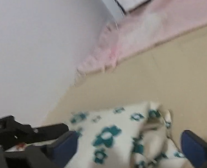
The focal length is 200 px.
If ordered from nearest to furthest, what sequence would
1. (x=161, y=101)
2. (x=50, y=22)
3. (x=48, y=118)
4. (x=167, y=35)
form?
1. (x=161, y=101)
2. (x=167, y=35)
3. (x=48, y=118)
4. (x=50, y=22)

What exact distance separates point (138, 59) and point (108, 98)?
0.487ft

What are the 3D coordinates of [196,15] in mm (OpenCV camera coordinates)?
(246, -188, 495)

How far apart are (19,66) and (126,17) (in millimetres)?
495

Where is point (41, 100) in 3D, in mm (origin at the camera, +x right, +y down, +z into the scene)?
(-200, 52, 645)

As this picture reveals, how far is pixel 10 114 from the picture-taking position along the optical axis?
561mm

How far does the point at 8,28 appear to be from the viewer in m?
0.614

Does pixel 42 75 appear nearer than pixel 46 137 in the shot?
No

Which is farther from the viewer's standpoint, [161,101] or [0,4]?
[0,4]

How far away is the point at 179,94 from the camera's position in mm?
304

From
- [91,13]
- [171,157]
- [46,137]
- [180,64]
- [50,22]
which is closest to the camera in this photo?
[171,157]

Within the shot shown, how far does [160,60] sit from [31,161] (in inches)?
16.18

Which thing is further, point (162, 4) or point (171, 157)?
point (162, 4)

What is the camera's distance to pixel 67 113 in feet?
1.806

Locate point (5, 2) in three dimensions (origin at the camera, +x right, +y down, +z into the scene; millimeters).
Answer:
(-349, -279, 619)

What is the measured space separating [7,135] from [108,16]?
892 millimetres

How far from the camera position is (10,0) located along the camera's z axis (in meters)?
0.637

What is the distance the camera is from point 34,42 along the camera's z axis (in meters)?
0.679

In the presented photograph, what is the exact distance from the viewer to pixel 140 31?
0.636 metres

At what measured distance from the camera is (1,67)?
22.59 inches

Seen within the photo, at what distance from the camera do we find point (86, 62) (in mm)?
764

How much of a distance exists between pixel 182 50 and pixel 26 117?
47.5cm

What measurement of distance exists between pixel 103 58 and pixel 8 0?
40.2 centimetres
